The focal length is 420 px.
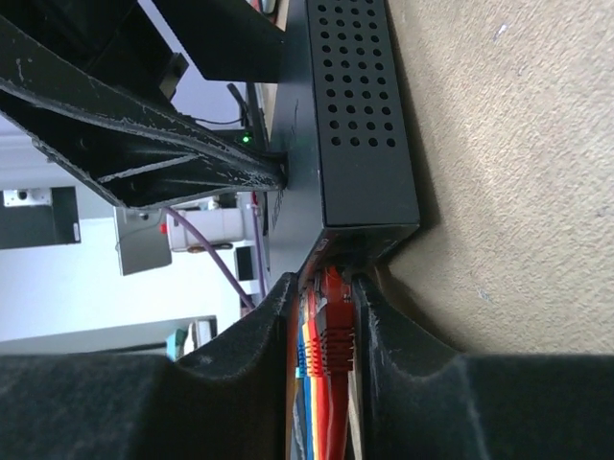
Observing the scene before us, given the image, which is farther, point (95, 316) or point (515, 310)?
point (95, 316)

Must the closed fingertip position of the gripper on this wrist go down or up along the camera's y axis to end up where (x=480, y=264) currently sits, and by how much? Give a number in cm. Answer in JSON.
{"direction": "up", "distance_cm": 2.0}

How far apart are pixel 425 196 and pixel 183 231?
82.2 cm

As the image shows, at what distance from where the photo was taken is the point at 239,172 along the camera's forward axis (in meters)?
0.175

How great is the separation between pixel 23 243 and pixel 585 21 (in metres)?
1.473

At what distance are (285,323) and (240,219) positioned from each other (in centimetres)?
83.6

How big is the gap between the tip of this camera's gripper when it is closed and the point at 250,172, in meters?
0.063

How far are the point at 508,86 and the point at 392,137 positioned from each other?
0.040m

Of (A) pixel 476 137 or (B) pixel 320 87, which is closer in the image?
(A) pixel 476 137

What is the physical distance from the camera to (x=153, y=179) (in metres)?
0.192

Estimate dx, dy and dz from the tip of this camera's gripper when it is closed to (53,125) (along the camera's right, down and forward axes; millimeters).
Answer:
(-100, -67, 11)

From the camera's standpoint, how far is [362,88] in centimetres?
11.9

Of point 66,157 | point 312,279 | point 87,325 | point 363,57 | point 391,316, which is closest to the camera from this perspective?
point 391,316

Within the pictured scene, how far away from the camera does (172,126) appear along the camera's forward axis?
0.508 feet

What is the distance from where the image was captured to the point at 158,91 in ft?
0.685

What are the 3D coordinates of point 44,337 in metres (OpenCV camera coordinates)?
(-1.571, 0.648, 2.556)

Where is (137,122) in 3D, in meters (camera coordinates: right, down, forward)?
(-0.060, -0.038, 0.151)

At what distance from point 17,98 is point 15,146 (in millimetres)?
367

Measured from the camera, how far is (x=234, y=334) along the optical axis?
89 mm

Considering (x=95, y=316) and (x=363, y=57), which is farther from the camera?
(x=95, y=316)

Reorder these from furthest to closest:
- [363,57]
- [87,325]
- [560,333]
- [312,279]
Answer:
[87,325] > [312,279] > [363,57] > [560,333]

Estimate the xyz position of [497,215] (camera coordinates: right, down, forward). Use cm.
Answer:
(4.0, -0.3, 8.5)

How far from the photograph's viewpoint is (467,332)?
0.329 feet

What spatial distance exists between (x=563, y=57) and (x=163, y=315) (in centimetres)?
276.5

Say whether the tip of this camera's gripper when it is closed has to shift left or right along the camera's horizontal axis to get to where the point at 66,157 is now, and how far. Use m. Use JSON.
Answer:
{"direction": "left", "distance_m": 0.100}

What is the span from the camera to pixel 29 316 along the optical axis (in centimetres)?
253.3

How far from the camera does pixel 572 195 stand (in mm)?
66
